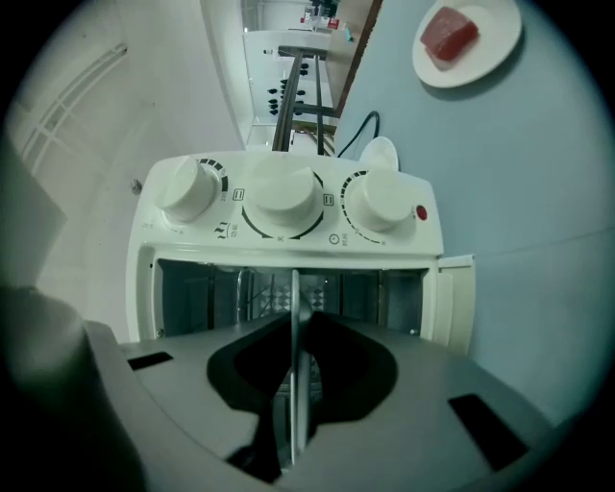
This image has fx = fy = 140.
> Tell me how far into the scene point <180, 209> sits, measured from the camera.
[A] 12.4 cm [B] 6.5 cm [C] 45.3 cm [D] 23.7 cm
[B]
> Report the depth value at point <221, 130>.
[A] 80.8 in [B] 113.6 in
[A]
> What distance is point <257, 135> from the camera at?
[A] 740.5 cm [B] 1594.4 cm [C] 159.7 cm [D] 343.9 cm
[D]
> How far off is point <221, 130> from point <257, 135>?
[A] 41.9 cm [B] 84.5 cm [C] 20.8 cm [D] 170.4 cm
[D]
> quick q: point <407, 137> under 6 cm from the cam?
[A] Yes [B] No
[B]
